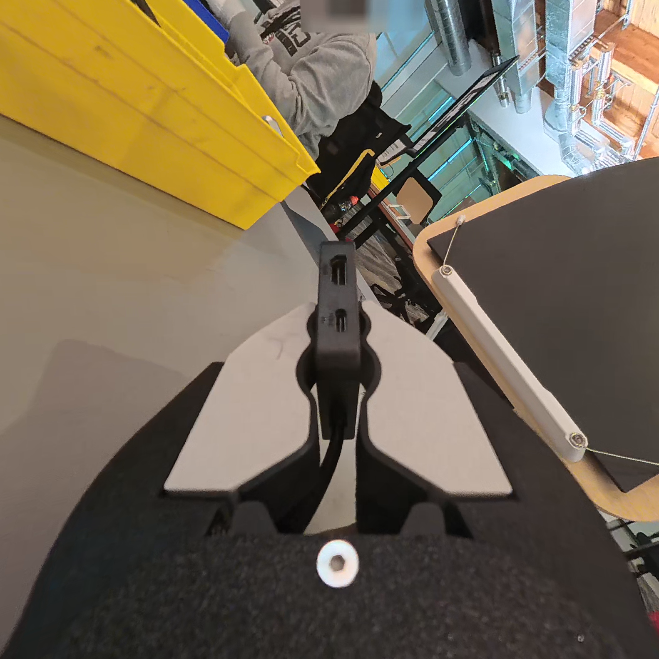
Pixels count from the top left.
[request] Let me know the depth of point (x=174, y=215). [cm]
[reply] roughly 28.8 cm
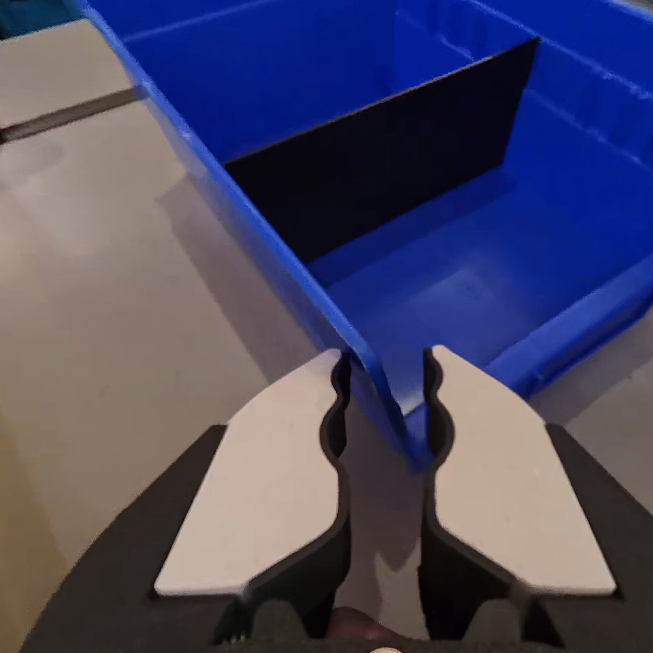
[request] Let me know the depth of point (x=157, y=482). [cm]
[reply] roughly 8.2 cm
